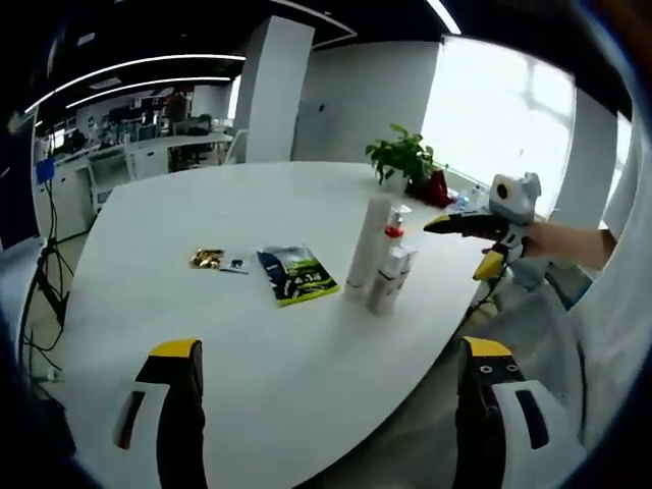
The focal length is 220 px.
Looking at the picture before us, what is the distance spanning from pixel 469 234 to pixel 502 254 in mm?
96

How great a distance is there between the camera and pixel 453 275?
1.655ft

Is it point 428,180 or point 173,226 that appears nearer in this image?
point 173,226

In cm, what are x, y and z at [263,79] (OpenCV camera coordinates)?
(-86.2, -211.3, 208.2)

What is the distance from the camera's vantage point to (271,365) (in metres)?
0.244

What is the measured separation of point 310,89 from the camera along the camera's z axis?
10.098ft

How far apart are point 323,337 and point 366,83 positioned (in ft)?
10.705

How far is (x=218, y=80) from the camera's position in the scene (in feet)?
13.310

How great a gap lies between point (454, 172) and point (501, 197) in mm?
2250

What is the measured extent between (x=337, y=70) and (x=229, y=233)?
349.2 centimetres

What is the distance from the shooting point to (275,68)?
2.072m

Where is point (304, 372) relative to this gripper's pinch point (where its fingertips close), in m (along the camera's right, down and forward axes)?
(-0.032, 0.116, 0.121)

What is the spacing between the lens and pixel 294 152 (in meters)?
3.728

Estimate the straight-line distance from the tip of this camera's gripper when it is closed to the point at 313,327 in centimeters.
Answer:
20.3

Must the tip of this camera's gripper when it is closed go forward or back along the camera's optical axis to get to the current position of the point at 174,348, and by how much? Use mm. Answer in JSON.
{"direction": "back", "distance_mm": 46}

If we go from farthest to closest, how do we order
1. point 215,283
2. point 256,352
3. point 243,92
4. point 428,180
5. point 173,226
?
point 243,92
point 428,180
point 173,226
point 215,283
point 256,352

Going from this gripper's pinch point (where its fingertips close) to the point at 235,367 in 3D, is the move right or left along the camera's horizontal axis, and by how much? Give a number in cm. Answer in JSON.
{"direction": "left", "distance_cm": 12.0}

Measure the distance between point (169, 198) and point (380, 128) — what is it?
269.9cm

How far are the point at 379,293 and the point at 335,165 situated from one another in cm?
120.7

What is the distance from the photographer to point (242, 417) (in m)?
0.173

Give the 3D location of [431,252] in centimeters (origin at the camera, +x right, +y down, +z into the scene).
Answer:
(29.9, 2.2, 59.2)

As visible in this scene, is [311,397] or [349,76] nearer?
[311,397]

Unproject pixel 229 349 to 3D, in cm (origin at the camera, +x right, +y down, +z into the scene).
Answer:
(-13.7, 14.4, 24.7)

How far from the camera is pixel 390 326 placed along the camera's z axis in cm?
33.7

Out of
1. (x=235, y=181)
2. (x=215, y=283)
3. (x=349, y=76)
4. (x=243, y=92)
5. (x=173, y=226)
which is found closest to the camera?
(x=215, y=283)

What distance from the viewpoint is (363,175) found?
1284 mm

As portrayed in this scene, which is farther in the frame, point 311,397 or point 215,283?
point 215,283
